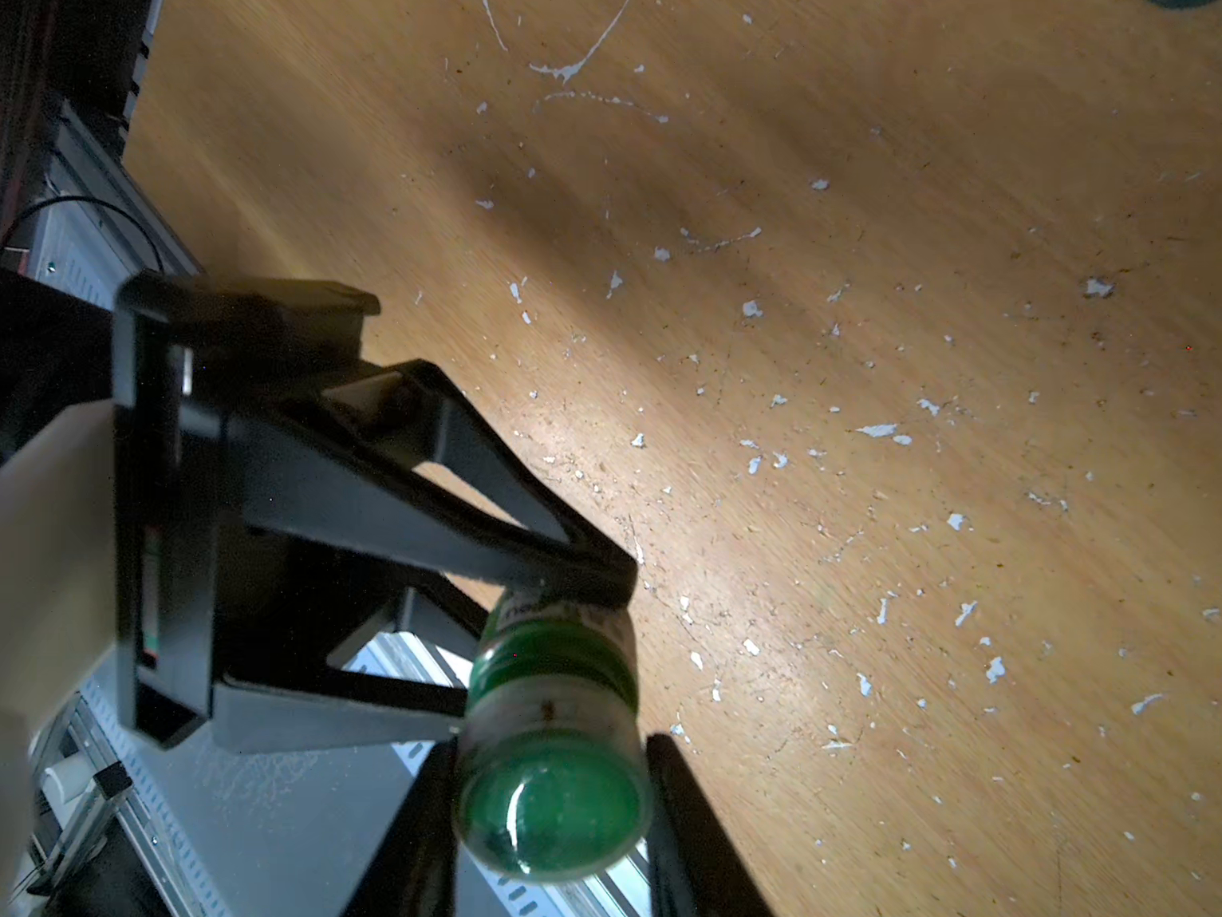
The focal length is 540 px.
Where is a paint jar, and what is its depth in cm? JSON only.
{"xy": [553, 795], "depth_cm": 7.6}
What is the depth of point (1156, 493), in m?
0.194
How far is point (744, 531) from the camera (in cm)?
26.2
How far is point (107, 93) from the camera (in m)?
0.477
